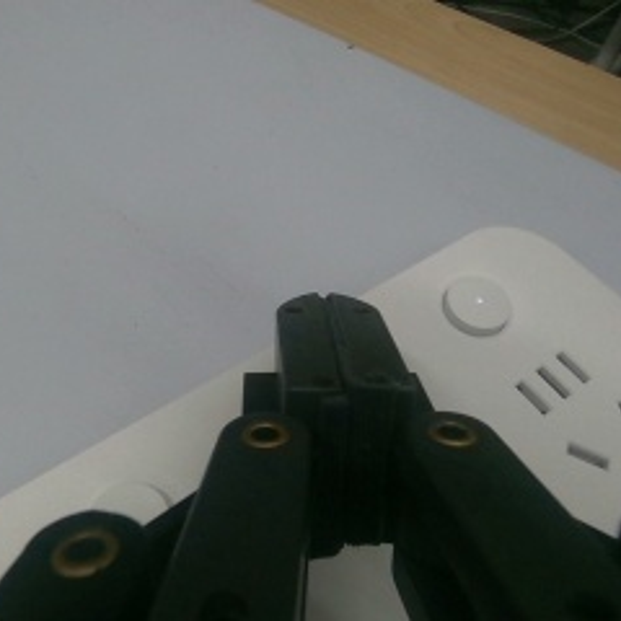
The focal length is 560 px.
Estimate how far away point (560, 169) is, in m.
0.196
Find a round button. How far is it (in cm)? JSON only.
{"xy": [477, 301], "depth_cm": 12.2}
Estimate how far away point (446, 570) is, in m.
0.063
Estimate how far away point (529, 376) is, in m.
0.115
